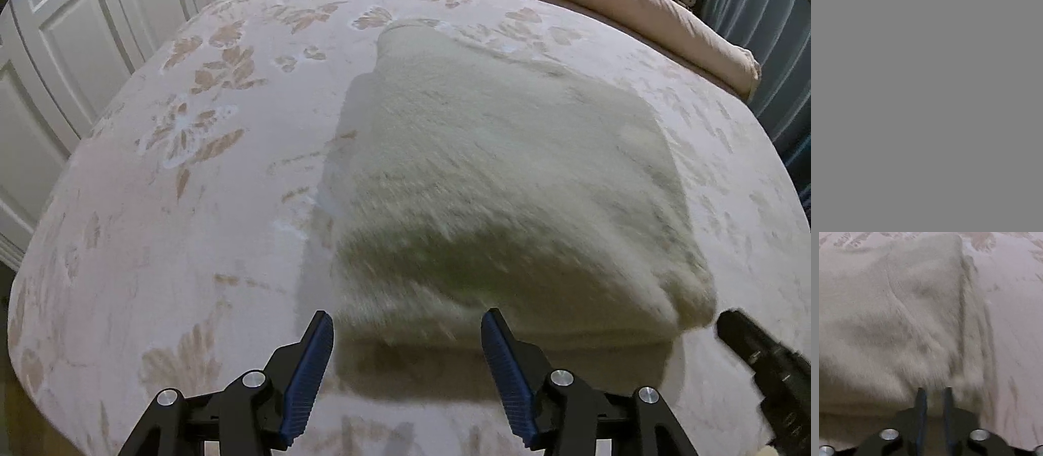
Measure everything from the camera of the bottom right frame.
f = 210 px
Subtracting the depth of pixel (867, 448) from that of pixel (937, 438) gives 12.2 cm.
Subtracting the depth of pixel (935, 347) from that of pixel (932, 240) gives 8.1 cm.
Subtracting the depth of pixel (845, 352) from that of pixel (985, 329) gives 5.4 cm.
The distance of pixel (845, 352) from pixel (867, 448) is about 13.4 cm.
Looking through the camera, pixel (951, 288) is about 21.3 cm away.
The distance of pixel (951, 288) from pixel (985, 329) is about 6.5 cm.
